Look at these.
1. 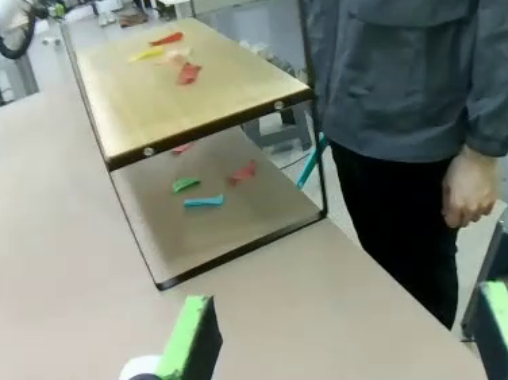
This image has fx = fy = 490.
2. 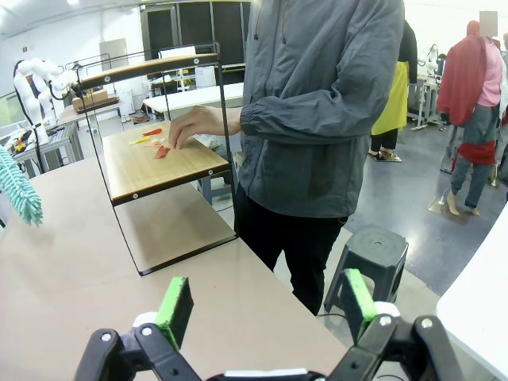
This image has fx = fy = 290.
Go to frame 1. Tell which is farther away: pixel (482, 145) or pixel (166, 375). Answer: pixel (482, 145)
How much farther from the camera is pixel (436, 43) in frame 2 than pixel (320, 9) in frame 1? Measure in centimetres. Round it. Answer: 316 cm
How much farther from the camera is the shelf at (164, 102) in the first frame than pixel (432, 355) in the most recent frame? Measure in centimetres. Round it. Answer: 42 cm
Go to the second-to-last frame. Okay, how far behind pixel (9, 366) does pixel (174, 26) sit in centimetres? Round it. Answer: 30 cm
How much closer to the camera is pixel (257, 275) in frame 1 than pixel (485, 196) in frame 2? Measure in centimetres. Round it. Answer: 152 cm
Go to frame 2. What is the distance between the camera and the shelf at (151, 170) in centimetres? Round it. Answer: 48 cm
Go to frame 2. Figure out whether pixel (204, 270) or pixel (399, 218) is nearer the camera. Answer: pixel (204, 270)
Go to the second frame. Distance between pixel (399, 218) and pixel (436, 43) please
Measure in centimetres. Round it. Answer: 417 cm
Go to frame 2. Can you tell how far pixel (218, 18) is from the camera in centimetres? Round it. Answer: 639 cm
